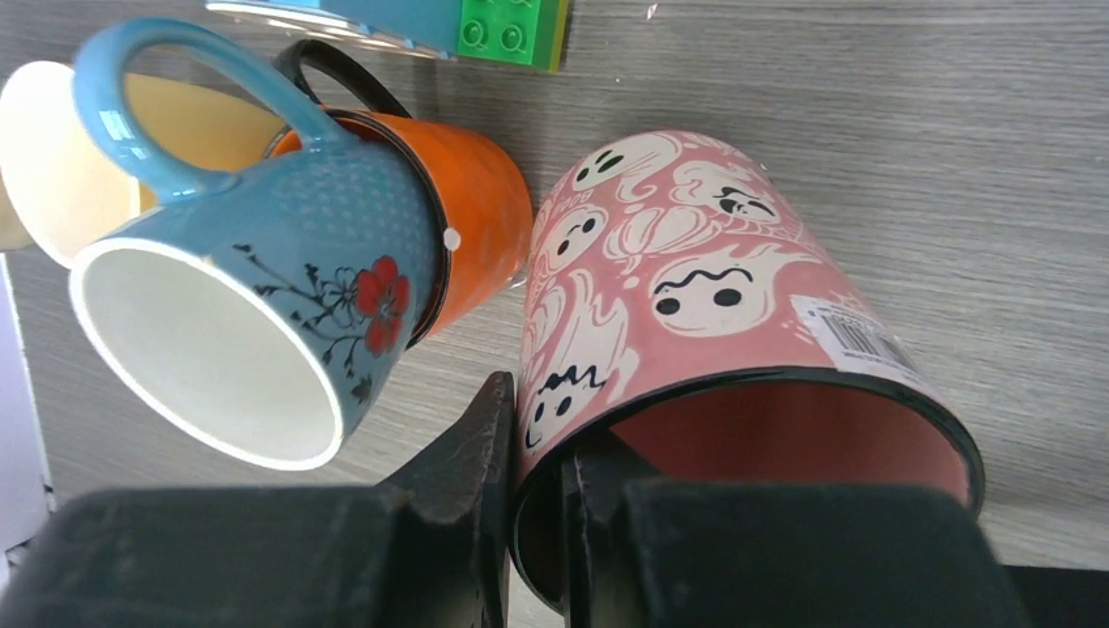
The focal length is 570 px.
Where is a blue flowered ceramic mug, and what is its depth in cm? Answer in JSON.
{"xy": [251, 295], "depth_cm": 12.6}
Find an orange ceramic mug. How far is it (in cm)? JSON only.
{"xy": [471, 175], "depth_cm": 20.7}
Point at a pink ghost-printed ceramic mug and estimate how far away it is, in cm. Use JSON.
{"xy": [710, 347], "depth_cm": 9.1}
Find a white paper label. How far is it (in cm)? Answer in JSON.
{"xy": [865, 349], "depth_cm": 9.0}
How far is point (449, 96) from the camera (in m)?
0.262
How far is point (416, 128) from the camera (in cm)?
20.0
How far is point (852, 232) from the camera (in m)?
0.219
